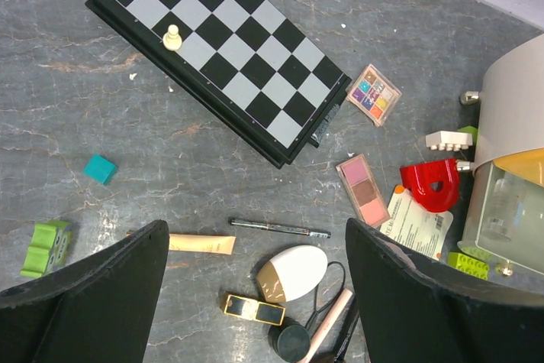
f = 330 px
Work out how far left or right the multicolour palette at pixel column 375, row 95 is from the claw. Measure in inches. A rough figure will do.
right 7 in
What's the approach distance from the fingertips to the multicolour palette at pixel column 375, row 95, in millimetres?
around 345 mm
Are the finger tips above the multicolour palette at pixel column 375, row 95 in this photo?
no
